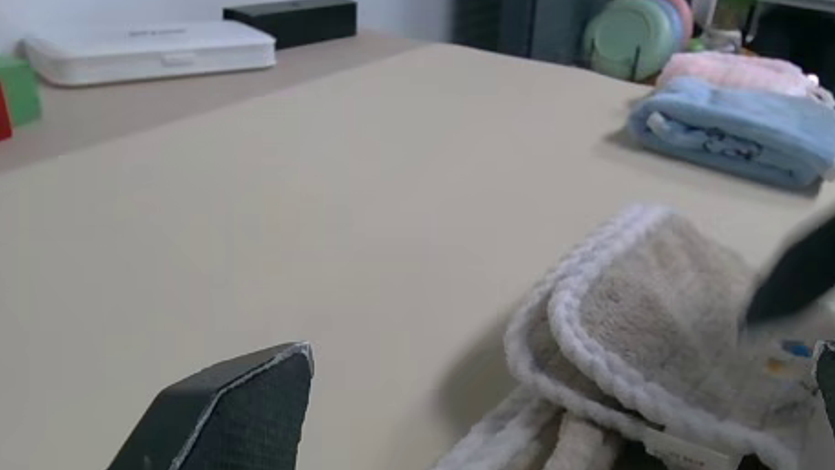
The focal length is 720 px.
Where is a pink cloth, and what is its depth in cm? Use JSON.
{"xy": [726, 72], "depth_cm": 67.6}
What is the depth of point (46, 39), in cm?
59.1
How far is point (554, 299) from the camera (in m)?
0.257
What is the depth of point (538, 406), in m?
0.249
